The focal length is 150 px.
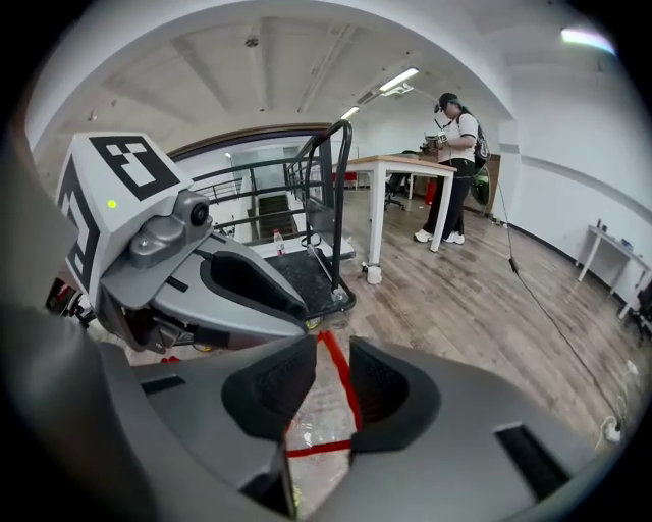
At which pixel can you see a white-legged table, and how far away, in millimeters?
(379, 219), 931 millimeters

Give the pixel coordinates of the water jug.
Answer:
(321, 419)

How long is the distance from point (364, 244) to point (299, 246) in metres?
0.66

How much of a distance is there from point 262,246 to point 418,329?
3.900 ft

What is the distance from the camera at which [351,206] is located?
317.8 centimetres

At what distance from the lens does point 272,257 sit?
1.03 metres

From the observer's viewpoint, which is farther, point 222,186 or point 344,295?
point 222,186

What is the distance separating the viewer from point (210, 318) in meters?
0.07

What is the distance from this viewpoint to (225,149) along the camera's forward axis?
4.86 metres

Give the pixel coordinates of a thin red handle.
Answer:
(340,369)

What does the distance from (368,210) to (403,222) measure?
874mm

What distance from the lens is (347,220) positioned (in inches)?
90.40

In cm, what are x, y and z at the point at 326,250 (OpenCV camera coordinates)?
(-1.8, -10.6, 127.3)

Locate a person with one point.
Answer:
[463,137]

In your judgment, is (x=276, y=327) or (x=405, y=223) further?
(x=405, y=223)

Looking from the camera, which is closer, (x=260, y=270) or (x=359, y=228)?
(x=260, y=270)

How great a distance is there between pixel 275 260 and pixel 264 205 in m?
5.94

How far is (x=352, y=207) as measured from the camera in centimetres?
312.1

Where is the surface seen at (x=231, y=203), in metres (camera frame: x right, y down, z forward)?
(-4.031, -2.484, 5.574)

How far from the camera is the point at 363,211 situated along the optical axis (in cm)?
274.7

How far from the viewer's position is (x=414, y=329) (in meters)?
0.68
